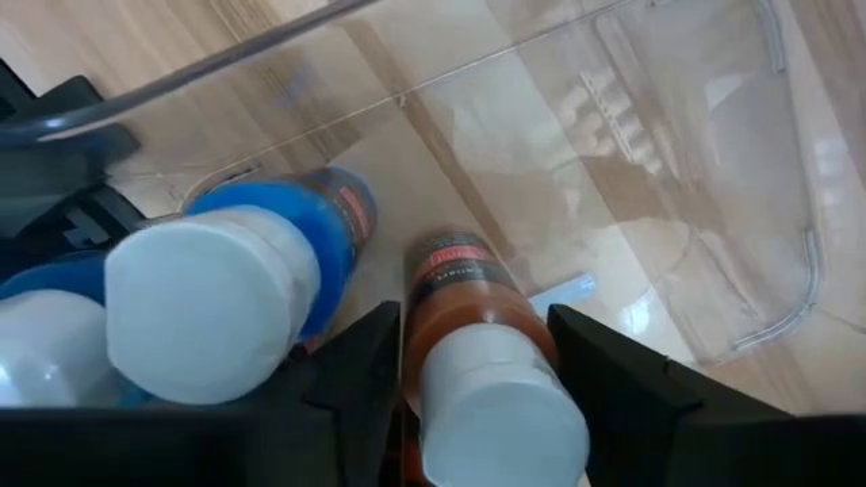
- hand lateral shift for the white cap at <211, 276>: 4.0 cm left
